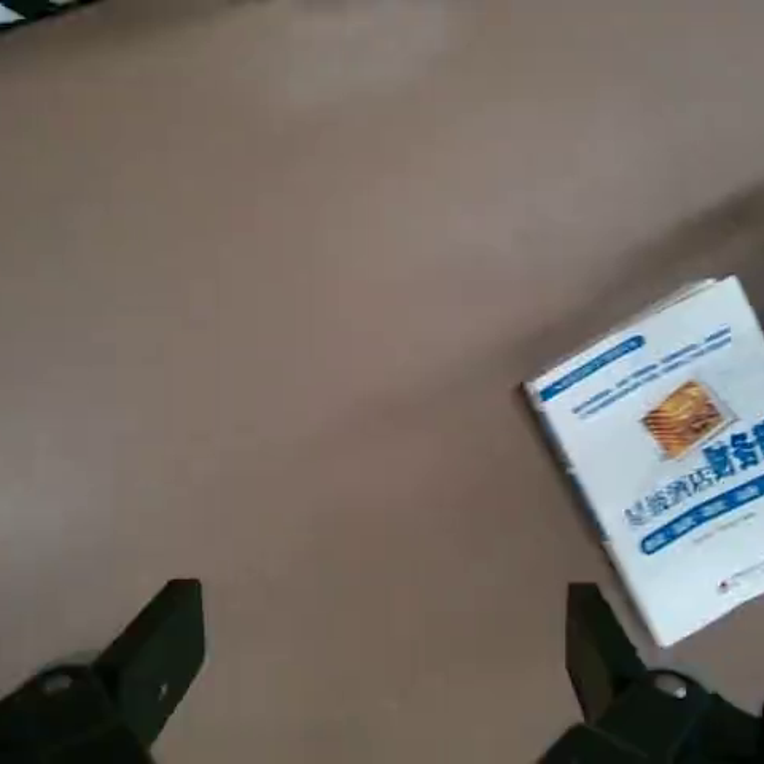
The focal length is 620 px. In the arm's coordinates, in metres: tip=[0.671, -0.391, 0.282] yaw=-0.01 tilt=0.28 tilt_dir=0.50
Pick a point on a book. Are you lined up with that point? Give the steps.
Book: at (675, 425)
Going straight down, the gripper lands at: (316, 467)
Offset right in the picture ≈ 0.264 m
Offset up in the picture ≈ 0.028 m
Picture right, in the arm's axes = (cos(yaw), sin(yaw)) = (cos(-0.01), sin(-0.01)) = (1.000, -0.010)
Picture up, in the arm's axes = (-sin(yaw), cos(yaw)) = (0.010, 1.000)
Move = offset right · picture right + offset up · picture up = 0.264 · (1.000, -0.010) + 0.028 · (0.010, 1.000) = (0.264, 0.025) m
Target = tip + move = (0.671, -0.391) + (0.264, 0.025) = (0.935, -0.366) m
Length of the move = √(0.264² + 0.025²) = 0.265 m
Lined up (within 0.02 m)? 0.265 ≥ 0.02, so no
